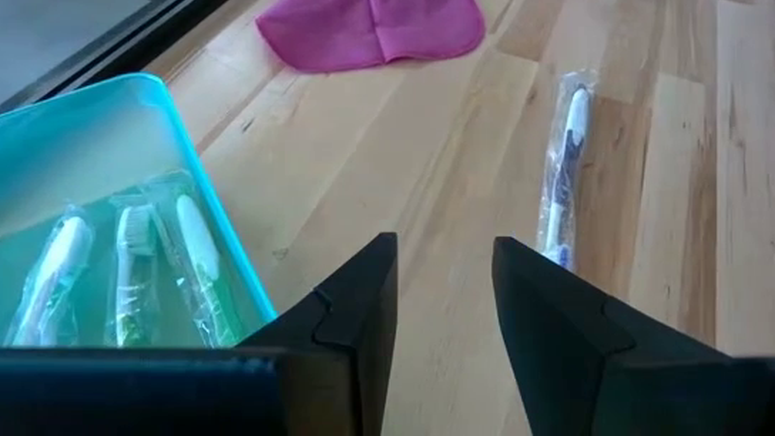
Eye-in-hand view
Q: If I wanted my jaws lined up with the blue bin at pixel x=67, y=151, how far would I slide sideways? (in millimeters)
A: left by 198 mm
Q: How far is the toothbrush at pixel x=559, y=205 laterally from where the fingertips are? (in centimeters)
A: right by 8.2 cm
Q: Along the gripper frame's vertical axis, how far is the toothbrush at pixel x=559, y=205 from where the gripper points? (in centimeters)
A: down by 5.2 cm
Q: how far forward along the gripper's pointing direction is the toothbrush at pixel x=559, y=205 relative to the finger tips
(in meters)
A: 0.160 m
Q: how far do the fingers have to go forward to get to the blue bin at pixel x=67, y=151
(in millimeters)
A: 147 mm
